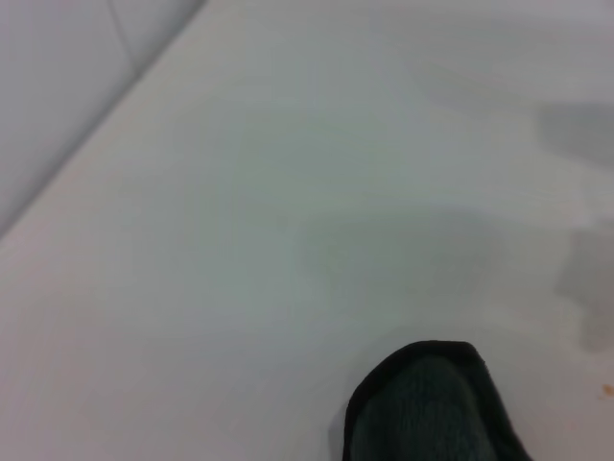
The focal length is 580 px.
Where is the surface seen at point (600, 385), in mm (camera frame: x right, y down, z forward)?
(124, 63, 244)

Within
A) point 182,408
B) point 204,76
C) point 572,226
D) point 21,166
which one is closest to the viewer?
point 182,408

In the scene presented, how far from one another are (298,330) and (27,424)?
0.123 m

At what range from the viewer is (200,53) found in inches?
16.68

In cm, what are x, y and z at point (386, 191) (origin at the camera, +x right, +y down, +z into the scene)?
(4.7, -2.3, 32.3)

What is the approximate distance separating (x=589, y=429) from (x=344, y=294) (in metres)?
0.115

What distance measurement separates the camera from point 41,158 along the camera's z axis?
36.5 cm

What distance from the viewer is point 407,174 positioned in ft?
1.085

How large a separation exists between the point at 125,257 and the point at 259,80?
0.528ft

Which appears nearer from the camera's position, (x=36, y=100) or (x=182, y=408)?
(x=182, y=408)

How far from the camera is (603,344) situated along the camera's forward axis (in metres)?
0.255

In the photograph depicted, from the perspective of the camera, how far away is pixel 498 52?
1.301 feet

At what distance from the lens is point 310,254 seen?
0.300 metres

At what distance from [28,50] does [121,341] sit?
0.602 feet

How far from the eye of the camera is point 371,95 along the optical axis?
1.241ft

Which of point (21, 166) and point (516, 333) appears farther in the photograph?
point (21, 166)

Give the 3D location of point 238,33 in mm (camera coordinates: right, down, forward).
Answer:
(-46, -149, 436)

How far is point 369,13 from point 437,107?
11.7cm

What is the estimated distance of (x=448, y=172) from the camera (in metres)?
0.329

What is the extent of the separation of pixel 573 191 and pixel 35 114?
0.310 meters

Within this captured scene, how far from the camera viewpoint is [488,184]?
0.320m

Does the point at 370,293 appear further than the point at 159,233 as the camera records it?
No

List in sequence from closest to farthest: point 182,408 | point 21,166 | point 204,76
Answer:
point 182,408, point 21,166, point 204,76
